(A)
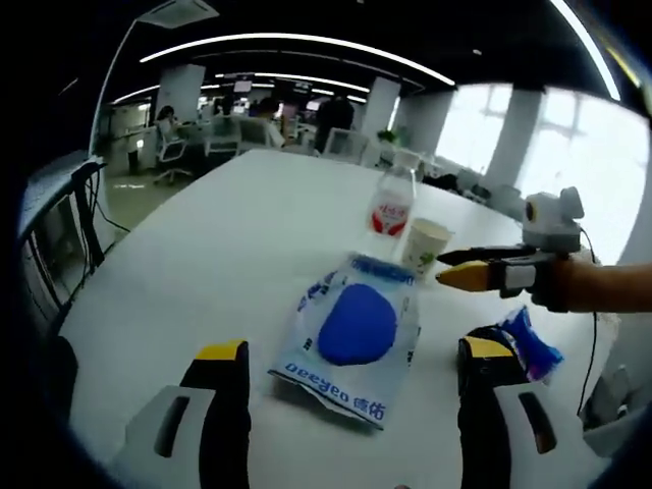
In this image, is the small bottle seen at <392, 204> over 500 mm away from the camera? no
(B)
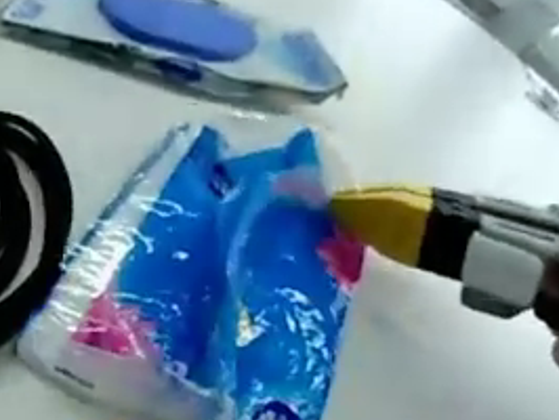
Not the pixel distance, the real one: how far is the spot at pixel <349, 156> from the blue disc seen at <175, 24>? 138 mm
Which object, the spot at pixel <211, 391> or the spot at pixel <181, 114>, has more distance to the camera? the spot at pixel <181, 114>
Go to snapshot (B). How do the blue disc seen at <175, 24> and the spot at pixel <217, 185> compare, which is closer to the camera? the spot at pixel <217, 185>
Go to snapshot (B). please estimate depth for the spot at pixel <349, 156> 282 mm
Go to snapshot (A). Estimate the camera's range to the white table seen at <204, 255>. 252 mm
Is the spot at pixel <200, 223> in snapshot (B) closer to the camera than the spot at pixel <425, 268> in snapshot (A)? yes
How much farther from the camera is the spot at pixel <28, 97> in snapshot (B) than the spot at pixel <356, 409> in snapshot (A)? 47 mm
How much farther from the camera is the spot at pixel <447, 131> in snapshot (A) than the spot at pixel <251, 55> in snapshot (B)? 3303 mm
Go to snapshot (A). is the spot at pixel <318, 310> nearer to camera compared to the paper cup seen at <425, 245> yes
